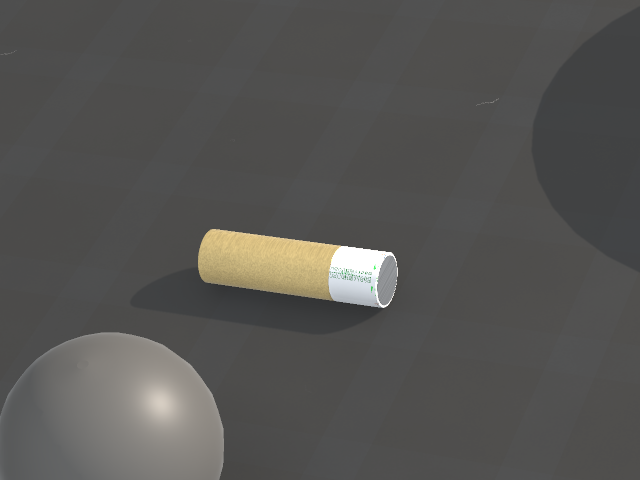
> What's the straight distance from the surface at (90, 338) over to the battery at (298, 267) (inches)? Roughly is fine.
4 inches
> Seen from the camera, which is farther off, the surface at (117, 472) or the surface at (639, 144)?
the surface at (639, 144)
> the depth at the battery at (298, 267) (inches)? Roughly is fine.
28 inches
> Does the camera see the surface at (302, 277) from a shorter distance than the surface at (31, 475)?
no
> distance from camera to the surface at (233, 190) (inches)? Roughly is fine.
31 inches
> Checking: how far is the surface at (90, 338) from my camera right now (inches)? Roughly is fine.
25 inches
